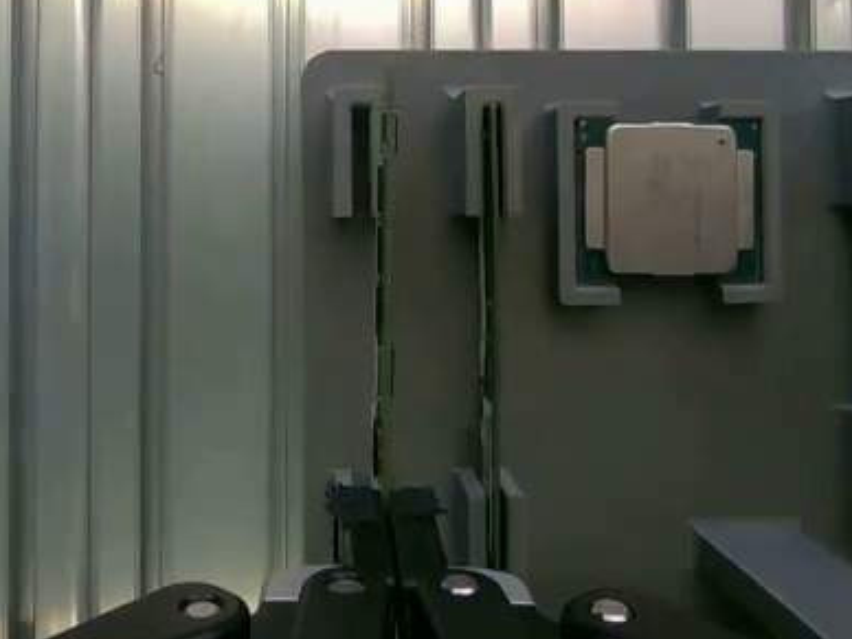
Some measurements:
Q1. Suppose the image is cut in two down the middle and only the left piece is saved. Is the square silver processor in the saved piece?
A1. no

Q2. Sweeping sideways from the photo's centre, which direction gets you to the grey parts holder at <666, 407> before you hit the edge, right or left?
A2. right

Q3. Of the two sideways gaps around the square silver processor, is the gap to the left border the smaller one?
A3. no

